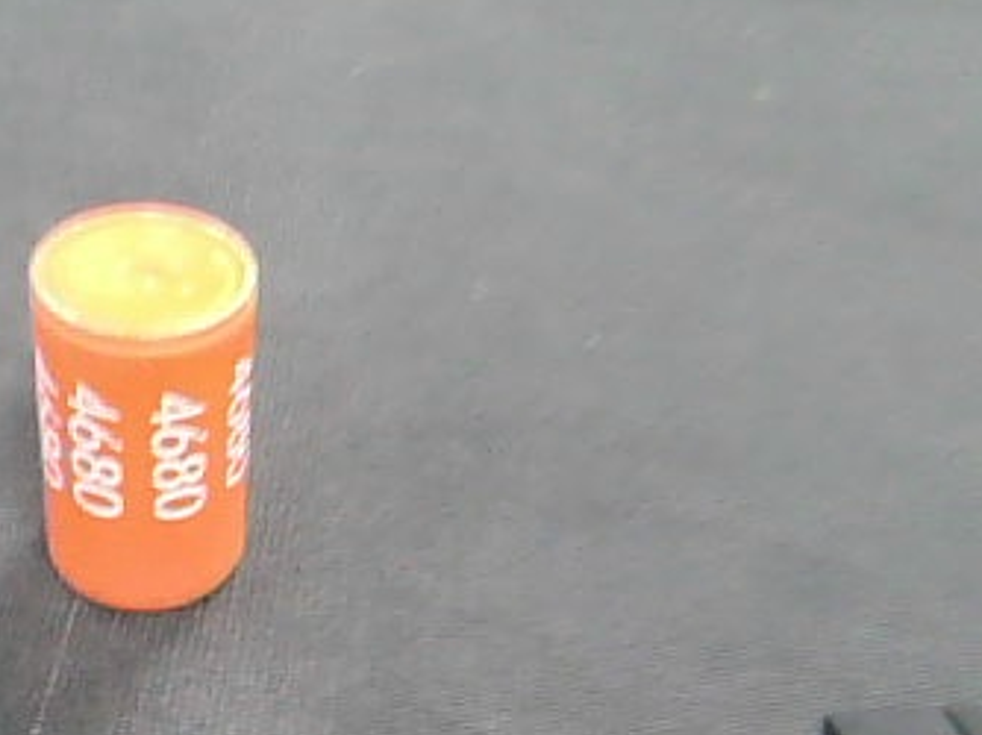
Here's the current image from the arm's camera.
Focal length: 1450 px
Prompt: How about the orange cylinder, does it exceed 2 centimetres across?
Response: Yes

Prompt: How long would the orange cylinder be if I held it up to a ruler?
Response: 8.4 centimetres

